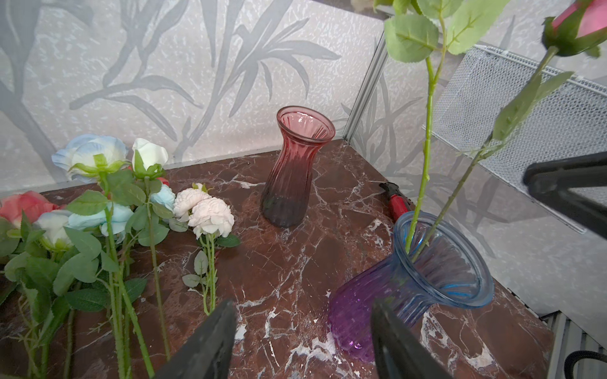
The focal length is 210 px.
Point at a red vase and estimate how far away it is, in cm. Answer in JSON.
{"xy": [306, 129], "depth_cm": 38.7}
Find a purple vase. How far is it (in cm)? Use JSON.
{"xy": [447, 278], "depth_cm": 23.7}
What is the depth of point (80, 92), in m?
0.360
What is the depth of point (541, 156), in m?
0.431
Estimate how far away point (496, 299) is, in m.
0.476
